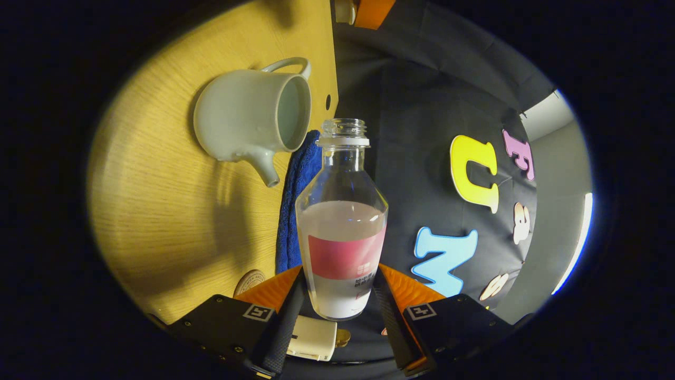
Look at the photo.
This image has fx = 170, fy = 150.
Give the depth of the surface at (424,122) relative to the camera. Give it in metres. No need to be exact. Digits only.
0.54

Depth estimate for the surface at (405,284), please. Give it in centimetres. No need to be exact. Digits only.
9

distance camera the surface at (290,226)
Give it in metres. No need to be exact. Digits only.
0.20

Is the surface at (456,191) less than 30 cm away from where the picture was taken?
no

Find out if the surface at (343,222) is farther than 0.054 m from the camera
yes

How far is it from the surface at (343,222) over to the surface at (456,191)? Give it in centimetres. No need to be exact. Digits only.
60

